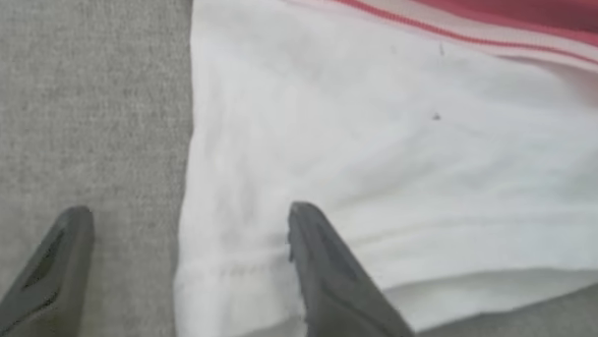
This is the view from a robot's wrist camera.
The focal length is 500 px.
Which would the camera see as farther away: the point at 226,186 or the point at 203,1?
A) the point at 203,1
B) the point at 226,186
A) the point at 203,1
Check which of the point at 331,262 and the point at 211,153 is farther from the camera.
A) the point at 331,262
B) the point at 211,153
B) the point at 211,153
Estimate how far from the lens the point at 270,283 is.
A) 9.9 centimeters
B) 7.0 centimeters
A) 9.9 centimeters
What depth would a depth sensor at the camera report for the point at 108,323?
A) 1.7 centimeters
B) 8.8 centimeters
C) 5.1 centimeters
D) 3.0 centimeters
B) 8.8 centimeters
